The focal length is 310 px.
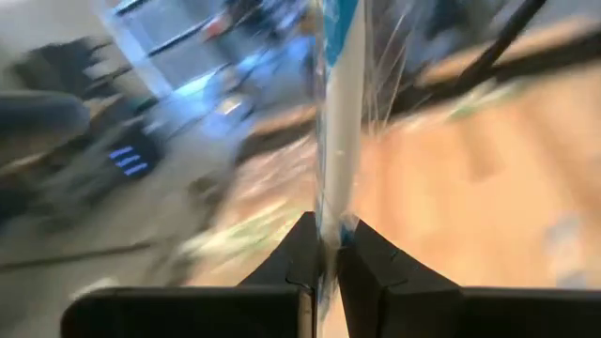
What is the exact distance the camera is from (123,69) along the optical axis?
3331mm

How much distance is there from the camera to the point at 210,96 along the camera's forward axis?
3.475 metres

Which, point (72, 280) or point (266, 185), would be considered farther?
point (72, 280)

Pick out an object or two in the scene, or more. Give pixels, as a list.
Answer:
- white-and-blue toothbrush (338, 122)

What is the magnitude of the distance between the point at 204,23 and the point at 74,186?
2.258m

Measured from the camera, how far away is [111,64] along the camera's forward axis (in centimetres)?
328.3

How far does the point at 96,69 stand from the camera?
3.223 meters

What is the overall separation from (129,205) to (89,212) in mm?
449

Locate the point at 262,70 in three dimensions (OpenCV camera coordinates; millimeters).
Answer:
(-453, -1142, 3438)

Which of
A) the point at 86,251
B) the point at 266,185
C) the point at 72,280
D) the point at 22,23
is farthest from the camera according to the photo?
the point at 22,23

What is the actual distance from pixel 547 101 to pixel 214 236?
57.3 cm

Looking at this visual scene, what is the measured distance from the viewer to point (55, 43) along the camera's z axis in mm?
3062

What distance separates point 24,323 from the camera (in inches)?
87.69

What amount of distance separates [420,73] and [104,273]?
261.8 cm

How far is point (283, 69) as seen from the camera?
11.098 feet

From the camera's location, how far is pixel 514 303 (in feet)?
0.114

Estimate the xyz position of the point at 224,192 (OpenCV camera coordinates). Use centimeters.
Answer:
(-16.3, 4.2, 63.9)

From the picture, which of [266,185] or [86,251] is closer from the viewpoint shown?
[266,185]
